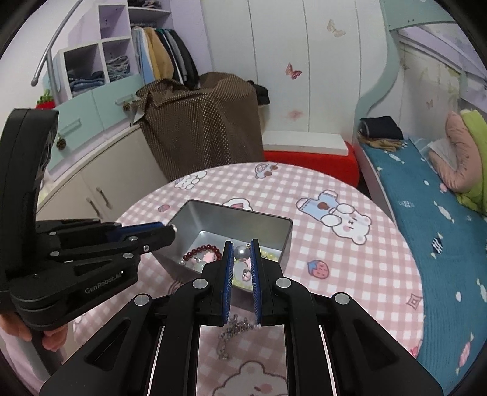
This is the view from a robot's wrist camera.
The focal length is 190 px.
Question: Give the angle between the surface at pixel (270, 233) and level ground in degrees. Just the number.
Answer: 90

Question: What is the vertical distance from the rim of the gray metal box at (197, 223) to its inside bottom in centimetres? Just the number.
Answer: 6.5

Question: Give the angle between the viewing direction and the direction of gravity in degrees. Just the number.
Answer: 51

